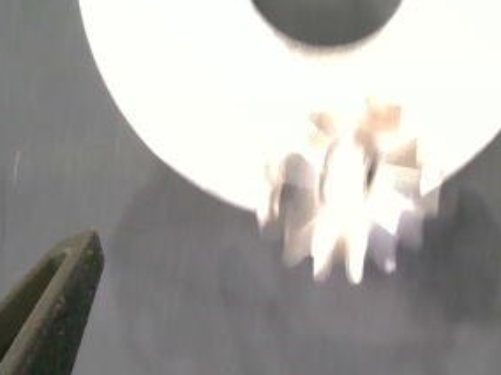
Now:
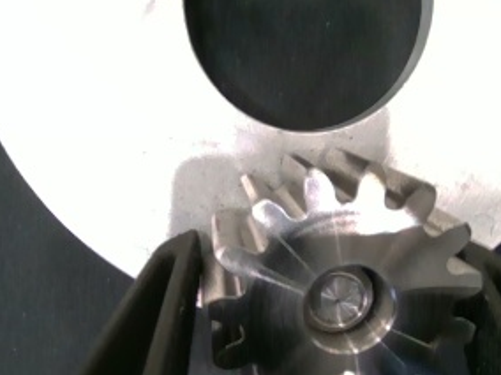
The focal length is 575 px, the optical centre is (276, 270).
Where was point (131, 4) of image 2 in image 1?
out of view
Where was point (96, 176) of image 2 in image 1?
[173, 107]
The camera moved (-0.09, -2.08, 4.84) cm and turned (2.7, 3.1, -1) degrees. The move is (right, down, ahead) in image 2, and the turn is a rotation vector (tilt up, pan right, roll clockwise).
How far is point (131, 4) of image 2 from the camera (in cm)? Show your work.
Match in image 1: out of view, so can't triangulate
Depth by eye ≈ 11.0 cm
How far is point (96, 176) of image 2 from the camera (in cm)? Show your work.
Match in image 1: (173, 107)
Lens distortion: small
With the camera's turn undone = (173, 107) rotated by (-2.7, -3.1, 1) degrees = (145, 132)
Parallax in x = 145 − 96 = 49 px
Pixels from centre = 145 − 276 = -131 px
Depth = (focal length × move right − pixels from centre × move ahead) ÷ parallax = (575 × (-0.09) − (-131) × 4.84) ÷ 49 = (-51.75 − (-634.04)) ÷ 49 = 582.29 ÷ 49 = 11.9 cm
